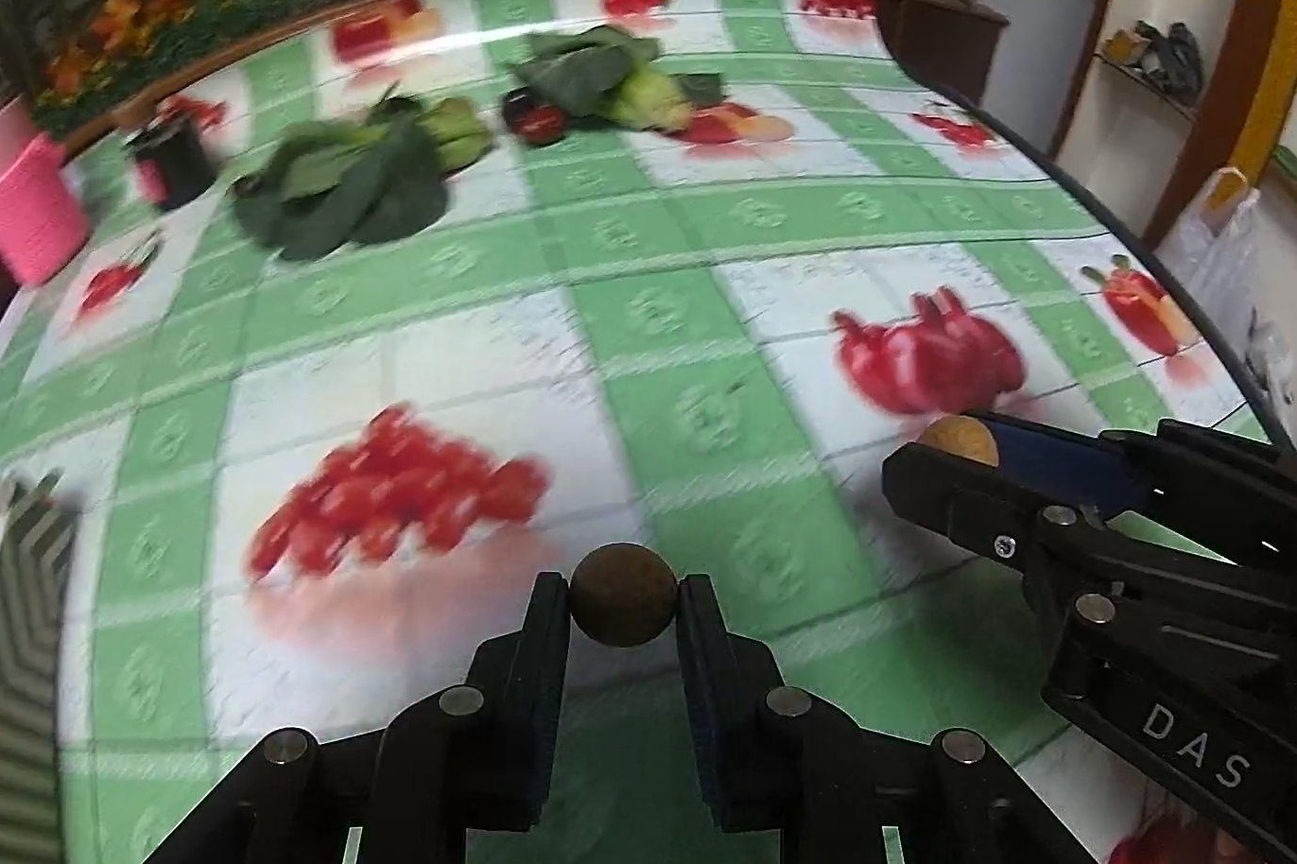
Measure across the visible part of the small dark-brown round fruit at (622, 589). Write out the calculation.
Actual span ≈ 2.2 cm
Edges: (622, 543), (622, 648)
Span in pixels = 648 - 543 = 105 px
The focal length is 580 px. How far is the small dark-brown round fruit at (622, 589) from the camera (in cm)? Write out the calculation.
Distance from the camera = focal length × actual span / span in pixels = 580 × 2.2 / 105 = 12.2 cm
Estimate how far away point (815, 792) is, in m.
0.060
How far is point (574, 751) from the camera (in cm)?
12.5
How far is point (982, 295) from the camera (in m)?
0.217
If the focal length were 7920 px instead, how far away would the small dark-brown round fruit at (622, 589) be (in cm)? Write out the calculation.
Distance from the camera = focal length × actual span / span in pixels = 7920 × 2.2 / 105 = 165.9 cm
